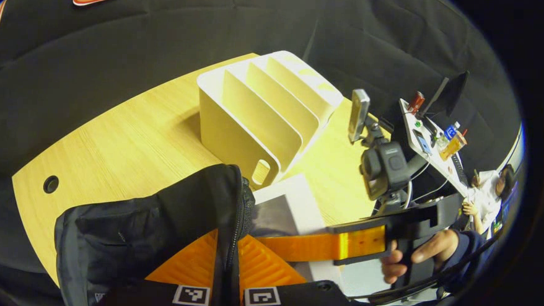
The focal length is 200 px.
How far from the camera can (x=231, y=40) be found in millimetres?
634

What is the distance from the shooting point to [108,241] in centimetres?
21.8

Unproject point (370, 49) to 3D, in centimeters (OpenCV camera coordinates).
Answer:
(59.0, -63.4, 86.2)

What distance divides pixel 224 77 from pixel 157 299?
43.9cm

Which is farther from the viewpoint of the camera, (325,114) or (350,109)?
(350,109)

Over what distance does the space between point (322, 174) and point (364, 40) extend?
859mm

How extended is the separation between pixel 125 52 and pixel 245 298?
581mm

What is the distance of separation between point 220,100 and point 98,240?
16.87 inches

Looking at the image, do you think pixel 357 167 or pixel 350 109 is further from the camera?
pixel 350 109

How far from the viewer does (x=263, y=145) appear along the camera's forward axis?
332mm

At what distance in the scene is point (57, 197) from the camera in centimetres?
25.0

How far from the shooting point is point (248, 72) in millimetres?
439

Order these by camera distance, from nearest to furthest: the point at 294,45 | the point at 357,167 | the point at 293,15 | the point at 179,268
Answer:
the point at 179,268, the point at 357,167, the point at 293,15, the point at 294,45

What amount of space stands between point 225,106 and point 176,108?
188mm

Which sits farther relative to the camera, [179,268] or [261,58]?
[261,58]

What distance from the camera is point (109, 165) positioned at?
1.172 feet

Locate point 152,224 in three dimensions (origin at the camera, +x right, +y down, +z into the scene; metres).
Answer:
(-0.194, 0.139, 0.267)

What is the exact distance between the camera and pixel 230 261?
94mm

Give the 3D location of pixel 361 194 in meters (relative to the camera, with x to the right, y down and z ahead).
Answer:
(0.265, 0.129, 0.523)

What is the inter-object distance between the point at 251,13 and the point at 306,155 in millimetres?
604

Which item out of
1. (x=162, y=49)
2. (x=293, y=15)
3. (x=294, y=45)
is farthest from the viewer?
(x=294, y=45)

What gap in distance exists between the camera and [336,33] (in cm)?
85.4

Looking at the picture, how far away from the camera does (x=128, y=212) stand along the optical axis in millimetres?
262
